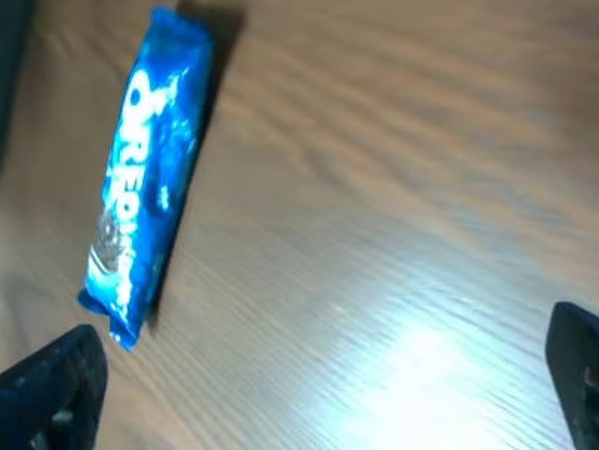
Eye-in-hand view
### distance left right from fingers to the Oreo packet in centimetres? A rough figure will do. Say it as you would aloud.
Nine centimetres to the left

